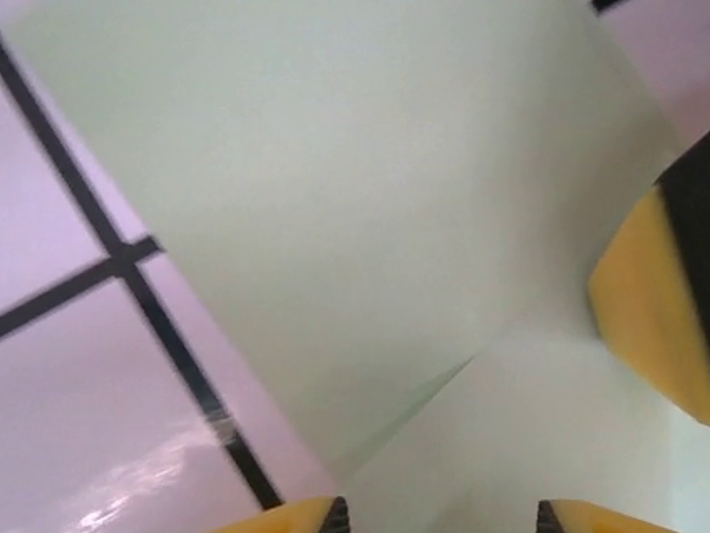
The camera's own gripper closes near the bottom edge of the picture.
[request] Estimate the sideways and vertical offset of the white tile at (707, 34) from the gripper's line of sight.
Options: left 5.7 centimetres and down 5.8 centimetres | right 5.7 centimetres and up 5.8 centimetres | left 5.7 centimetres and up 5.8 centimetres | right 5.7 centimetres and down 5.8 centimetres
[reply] right 5.7 centimetres and up 5.8 centimetres
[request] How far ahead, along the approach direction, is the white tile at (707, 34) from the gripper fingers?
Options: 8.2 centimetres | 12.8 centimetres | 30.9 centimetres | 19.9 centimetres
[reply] 8.2 centimetres
